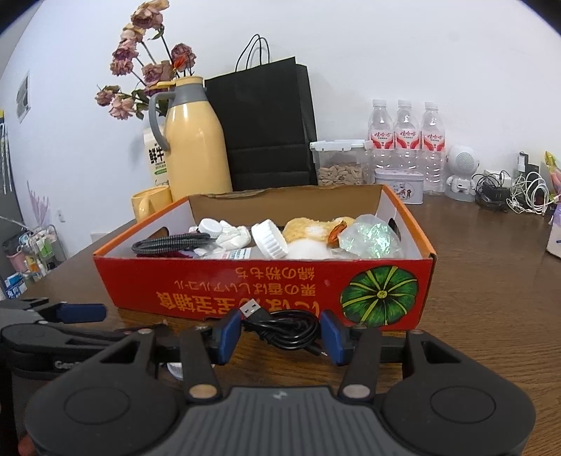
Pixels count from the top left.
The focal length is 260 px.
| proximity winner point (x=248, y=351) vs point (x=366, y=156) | Point (x=248, y=351) |
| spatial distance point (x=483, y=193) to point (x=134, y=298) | 28 inches |
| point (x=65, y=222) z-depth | 48 inches |
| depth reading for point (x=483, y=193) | 19 inches |
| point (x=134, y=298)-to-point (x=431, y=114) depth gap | 9 inches |
